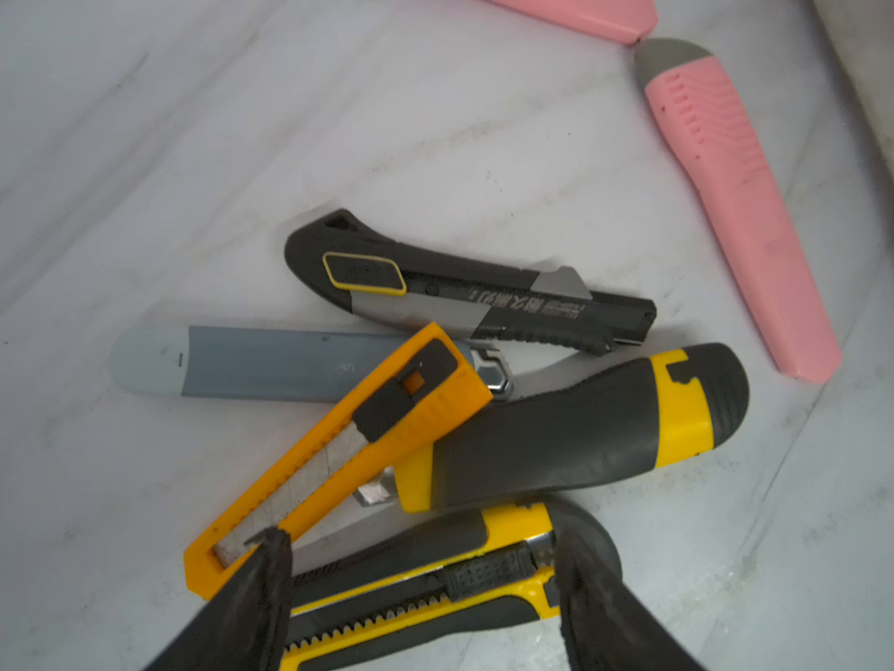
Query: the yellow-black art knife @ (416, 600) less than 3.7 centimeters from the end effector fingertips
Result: no
